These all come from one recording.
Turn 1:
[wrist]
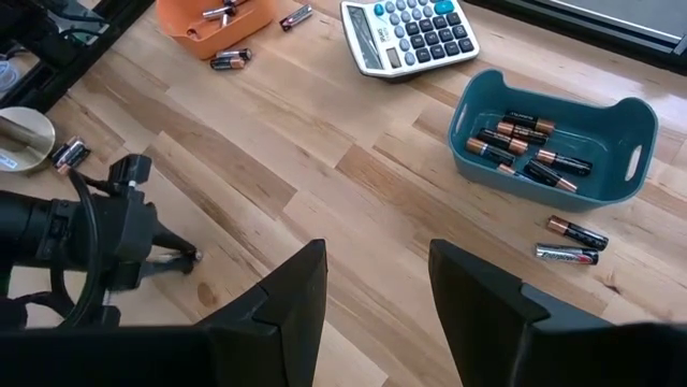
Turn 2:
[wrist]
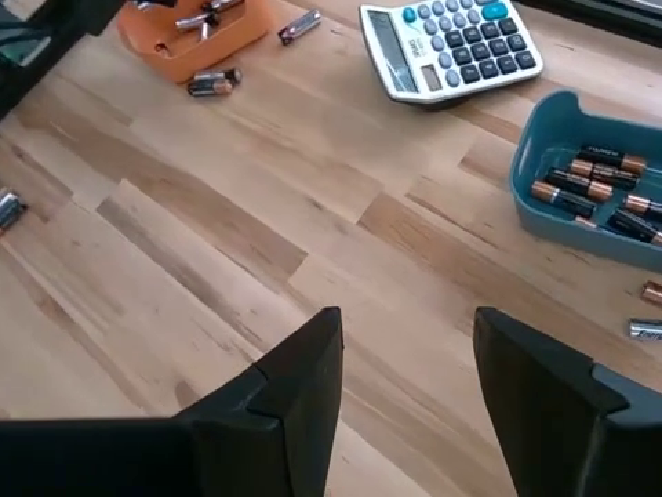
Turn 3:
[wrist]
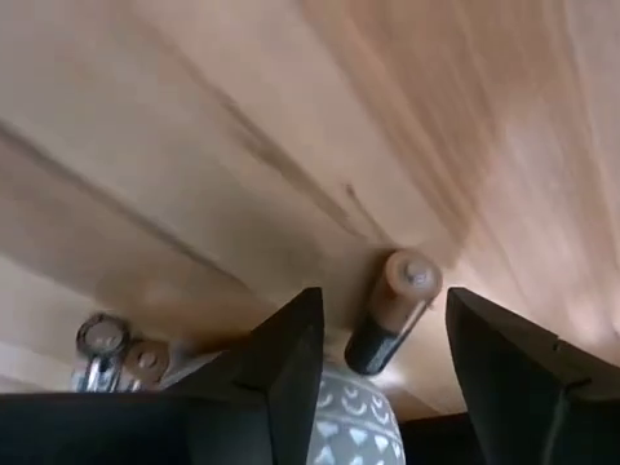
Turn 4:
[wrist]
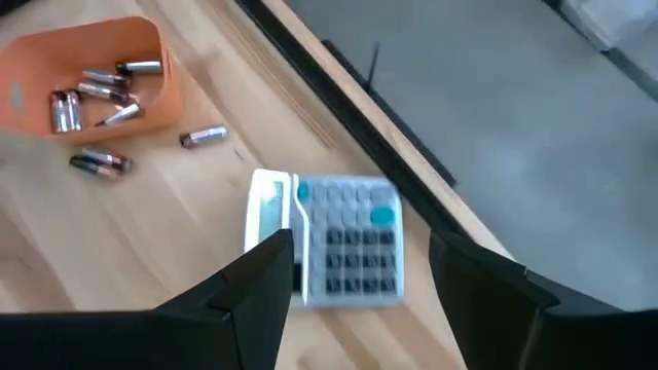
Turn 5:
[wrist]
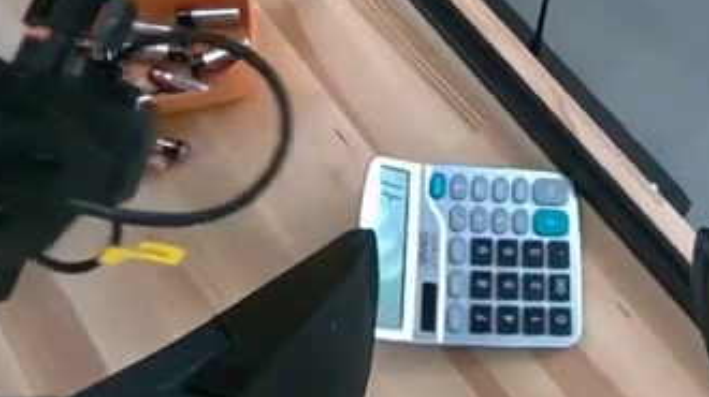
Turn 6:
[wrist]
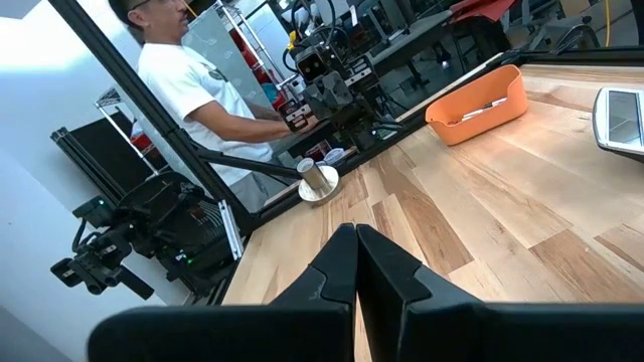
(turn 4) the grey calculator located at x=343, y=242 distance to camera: 31.4 cm
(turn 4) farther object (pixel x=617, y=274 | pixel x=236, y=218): Pixel x=617, y=274
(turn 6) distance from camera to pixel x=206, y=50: 218.5 cm
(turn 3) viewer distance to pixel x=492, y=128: 7.3 cm
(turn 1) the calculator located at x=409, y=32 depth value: 41.5 cm
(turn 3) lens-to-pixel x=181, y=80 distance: 7.1 cm
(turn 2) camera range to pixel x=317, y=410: 7.6 cm
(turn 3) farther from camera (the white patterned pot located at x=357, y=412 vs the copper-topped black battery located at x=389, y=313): The white patterned pot
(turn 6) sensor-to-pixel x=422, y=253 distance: 38.1 cm
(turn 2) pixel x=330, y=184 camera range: 41.3 cm
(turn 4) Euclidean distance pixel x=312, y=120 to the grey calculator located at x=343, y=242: 13.9 cm
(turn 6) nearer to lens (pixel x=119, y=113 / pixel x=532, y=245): Pixel x=532, y=245
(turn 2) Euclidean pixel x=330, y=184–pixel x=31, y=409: 33.4 cm
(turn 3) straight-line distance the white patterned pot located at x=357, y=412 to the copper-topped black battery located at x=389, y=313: 4.3 cm
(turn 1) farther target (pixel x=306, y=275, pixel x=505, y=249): Pixel x=505, y=249
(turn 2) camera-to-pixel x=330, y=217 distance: 40.1 cm
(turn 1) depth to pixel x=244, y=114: 46.2 cm
